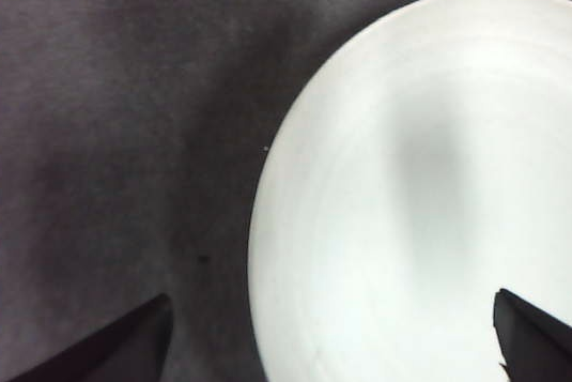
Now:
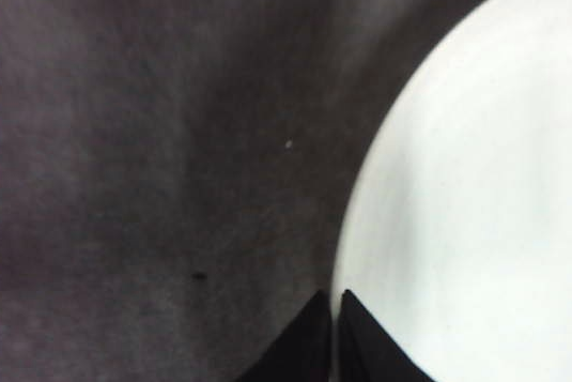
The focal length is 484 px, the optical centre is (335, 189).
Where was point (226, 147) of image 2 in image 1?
[216, 154]
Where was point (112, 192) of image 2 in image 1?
[130, 197]
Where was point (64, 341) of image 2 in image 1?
[100, 319]
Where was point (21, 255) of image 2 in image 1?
[62, 252]
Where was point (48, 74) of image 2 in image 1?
[75, 111]
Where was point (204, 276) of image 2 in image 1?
[208, 258]
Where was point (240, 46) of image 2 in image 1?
[221, 76]
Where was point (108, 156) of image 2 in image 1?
[125, 170]
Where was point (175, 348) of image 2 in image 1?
[189, 318]
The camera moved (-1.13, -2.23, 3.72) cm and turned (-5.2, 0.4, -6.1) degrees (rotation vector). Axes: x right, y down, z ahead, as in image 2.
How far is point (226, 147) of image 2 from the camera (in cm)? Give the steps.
Same point in image 1: (216, 154)
Lens distortion: small
With the camera's turn undone = (216, 154) rotated by (5.2, -0.4, 6.1) degrees = (218, 97)
Parallax in y = 97 - 147 = -50 px
Pixels from centre = 97 - 189 = -92 px
Depth = (focal length * move down - pixels from centre * move ahead) / parallax = (484 * (-2.23) - (-92) * 3.72) / (-50) = (-1079.32 - (-342.24)) / (-50) = -737.08 / (-50) = 14.7 cm
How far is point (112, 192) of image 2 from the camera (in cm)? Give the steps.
Same point in image 1: (130, 197)
Lens distortion: small
With the camera's turn undone = (130, 197) rotated by (5.2, -0.4, 6.1) degrees = (128, 131)
Parallax in y = 131 - 192 = -61 px
Pixels from centre = 131 - 189 = -58 px
Depth = (focal length * move down - pixels from centre * move ahead) / parallax = (484 * (-2.23) - (-58) * 3.72) / (-61) = (-1079.32 - (-215.76)) / (-61) = -863.56 / (-61) = 14.2 cm
